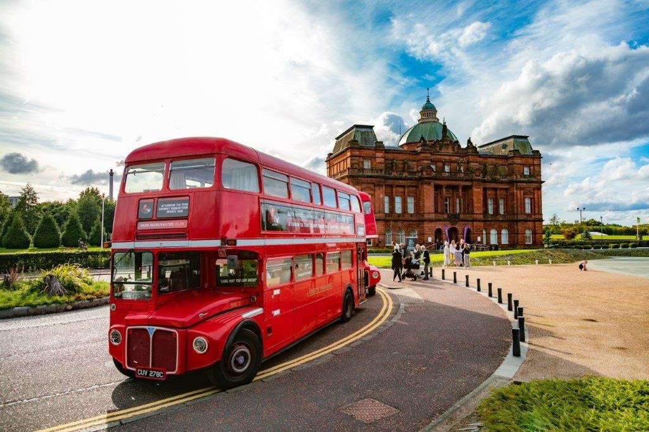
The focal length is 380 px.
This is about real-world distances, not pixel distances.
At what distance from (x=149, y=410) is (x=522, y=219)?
70791 millimetres

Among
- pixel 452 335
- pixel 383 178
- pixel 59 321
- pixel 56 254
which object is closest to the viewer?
pixel 452 335

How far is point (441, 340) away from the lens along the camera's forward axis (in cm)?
1024

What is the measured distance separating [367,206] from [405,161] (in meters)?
43.6

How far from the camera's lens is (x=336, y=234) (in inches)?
490

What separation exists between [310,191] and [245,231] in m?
3.47

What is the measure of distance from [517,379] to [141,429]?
6.61 m

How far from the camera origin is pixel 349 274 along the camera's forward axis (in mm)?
13609

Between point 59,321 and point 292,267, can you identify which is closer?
point 292,267

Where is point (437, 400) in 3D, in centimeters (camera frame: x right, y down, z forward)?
(194, 315, 651)

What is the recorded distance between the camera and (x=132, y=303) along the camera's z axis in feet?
23.9

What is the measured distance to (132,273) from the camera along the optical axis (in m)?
7.40

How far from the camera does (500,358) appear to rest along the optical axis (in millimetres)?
8609

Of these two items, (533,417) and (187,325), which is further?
(187,325)

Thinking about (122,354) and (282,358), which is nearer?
(122,354)

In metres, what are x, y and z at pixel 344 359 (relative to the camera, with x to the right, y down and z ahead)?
(0.46, 3.33, 8.81)

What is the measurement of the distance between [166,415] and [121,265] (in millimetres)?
3015

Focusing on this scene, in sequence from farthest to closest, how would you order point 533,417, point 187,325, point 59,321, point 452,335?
point 59,321 → point 452,335 → point 187,325 → point 533,417

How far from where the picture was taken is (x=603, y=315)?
519 inches

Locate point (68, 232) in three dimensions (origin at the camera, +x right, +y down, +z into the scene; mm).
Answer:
(-32185, 2029, 47750)

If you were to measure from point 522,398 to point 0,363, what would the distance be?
10.9 metres

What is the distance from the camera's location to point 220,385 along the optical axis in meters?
6.97

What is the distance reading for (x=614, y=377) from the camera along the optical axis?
7266 millimetres
